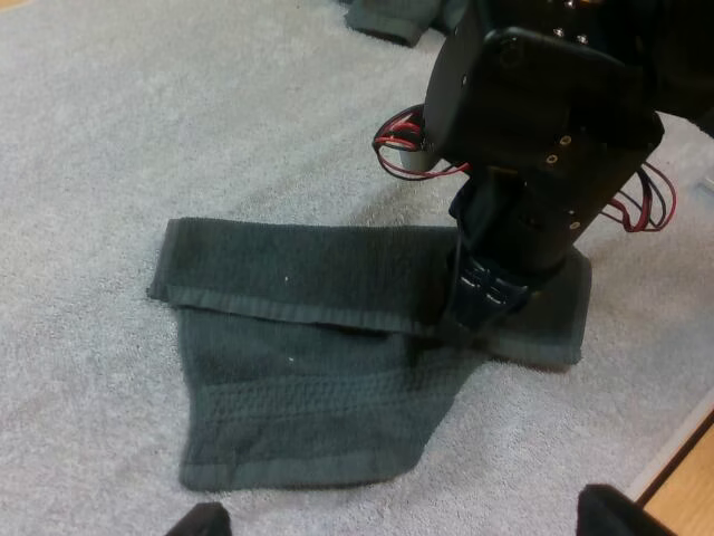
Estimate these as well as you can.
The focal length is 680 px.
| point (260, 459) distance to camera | 38.8 centimeters. |
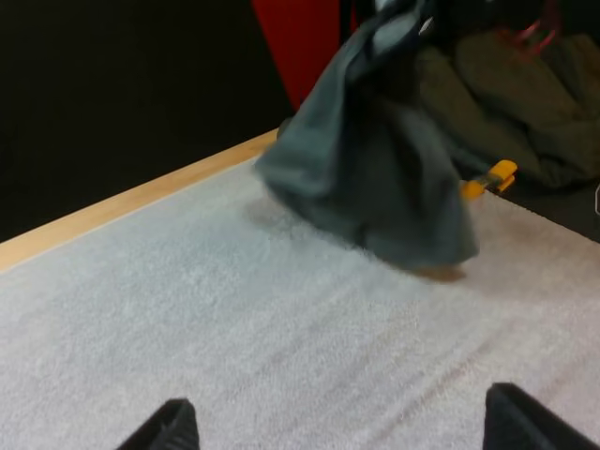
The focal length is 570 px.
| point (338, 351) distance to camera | 53.5 centimeters. |
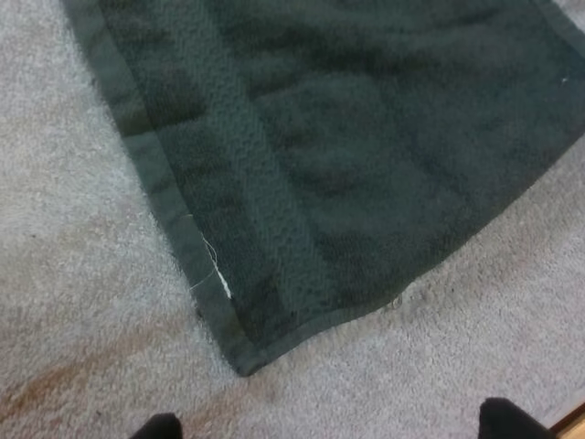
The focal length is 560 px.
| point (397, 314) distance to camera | 29.9 centimeters. |
